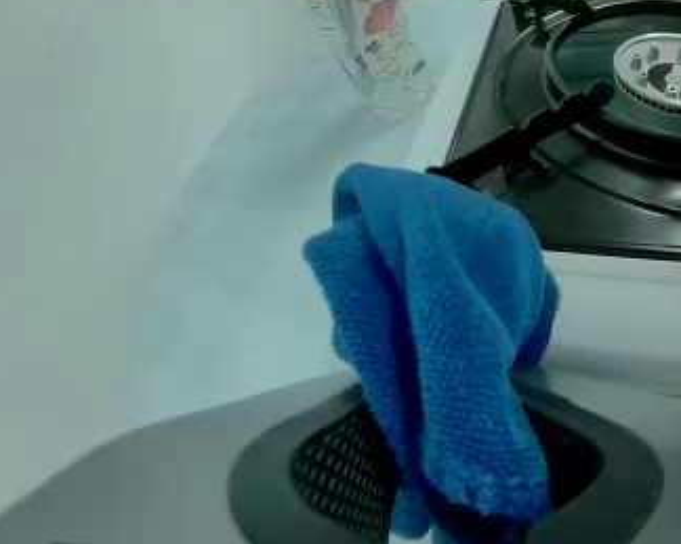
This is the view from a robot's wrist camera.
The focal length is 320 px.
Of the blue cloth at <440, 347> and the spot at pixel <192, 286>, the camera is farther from the spot at pixel <192, 286>.
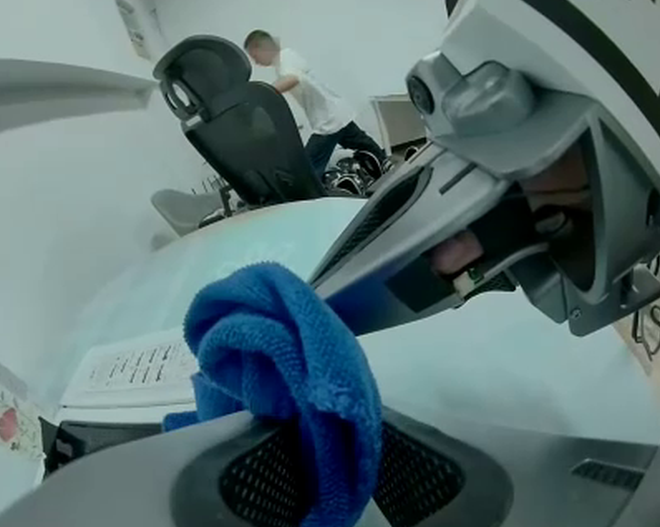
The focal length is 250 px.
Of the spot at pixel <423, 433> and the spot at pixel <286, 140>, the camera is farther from the spot at pixel <286, 140>.
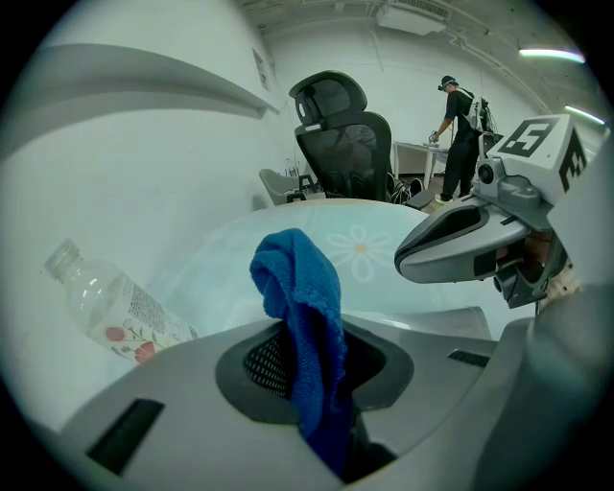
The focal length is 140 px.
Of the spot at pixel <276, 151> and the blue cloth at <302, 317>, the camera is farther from the spot at pixel <276, 151>.
